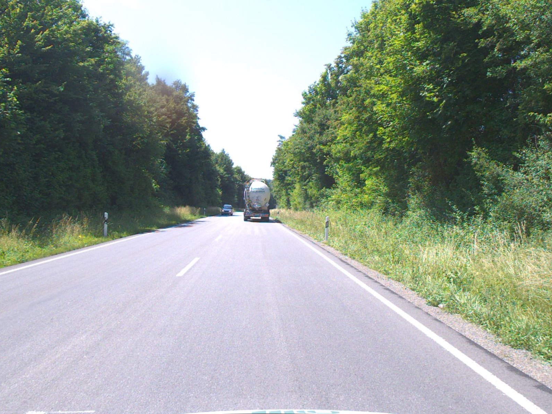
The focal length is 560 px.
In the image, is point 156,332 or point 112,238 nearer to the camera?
point 156,332

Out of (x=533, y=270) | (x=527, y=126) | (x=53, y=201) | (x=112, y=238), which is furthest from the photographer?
(x=53, y=201)

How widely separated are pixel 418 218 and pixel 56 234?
606 inches

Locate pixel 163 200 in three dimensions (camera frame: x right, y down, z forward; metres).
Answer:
(-14.17, -0.77, 69.72)

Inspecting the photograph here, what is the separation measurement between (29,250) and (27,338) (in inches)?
454

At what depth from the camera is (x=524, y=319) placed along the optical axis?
721 cm

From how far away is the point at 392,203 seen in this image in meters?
28.4

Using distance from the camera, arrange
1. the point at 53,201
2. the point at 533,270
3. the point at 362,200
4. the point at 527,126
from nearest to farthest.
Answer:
1. the point at 533,270
2. the point at 527,126
3. the point at 53,201
4. the point at 362,200

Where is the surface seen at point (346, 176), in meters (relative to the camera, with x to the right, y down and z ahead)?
(5.05, -2.07, 40.07)

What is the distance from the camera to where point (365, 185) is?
3800 cm

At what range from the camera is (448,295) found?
9.34m

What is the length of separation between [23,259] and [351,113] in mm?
20229

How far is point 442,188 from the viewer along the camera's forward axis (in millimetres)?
20490

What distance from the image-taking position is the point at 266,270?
1315 cm

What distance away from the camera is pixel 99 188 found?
119 feet

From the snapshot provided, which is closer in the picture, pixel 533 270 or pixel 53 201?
pixel 533 270

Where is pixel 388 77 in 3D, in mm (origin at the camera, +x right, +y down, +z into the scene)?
(4926, -5410, 24453)

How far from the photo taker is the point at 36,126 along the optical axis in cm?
2844

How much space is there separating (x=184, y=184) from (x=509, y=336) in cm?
7331

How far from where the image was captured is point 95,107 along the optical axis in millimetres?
32293

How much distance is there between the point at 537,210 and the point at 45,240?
1694 cm

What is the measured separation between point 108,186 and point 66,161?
9158 millimetres

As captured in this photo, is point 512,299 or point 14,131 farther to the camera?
point 14,131
